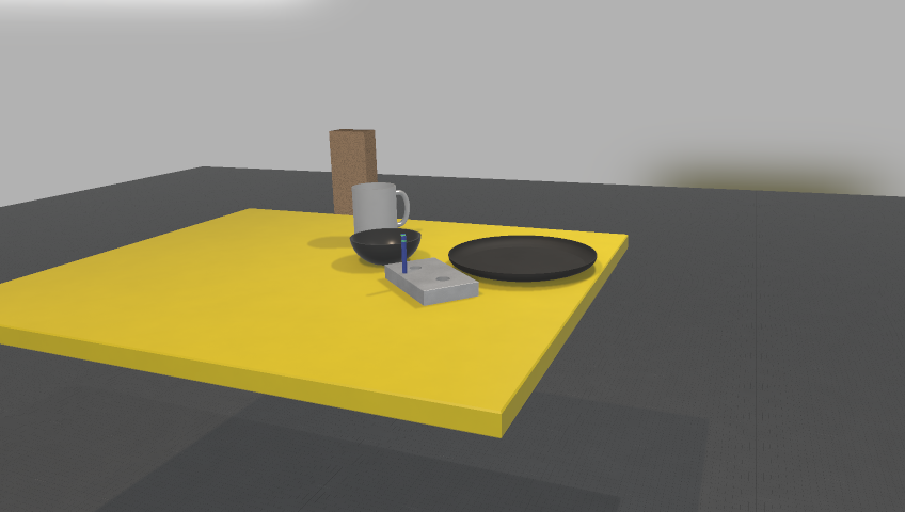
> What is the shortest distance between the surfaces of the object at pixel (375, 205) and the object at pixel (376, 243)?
approx. 4cm
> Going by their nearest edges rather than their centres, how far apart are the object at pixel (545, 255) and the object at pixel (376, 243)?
approx. 5cm
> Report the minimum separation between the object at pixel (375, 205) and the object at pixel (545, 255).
approx. 16cm
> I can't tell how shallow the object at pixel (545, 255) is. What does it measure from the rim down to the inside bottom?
approx. 2cm
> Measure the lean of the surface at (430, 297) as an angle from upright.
approx. 0 degrees
